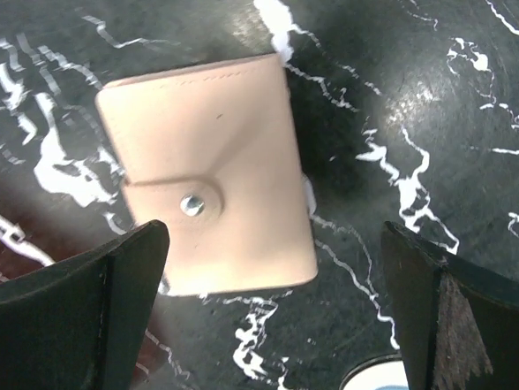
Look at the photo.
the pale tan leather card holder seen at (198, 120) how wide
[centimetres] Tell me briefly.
7.7 centimetres wide.
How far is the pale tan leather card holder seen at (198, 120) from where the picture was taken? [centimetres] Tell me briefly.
Approximately 15.2 centimetres.
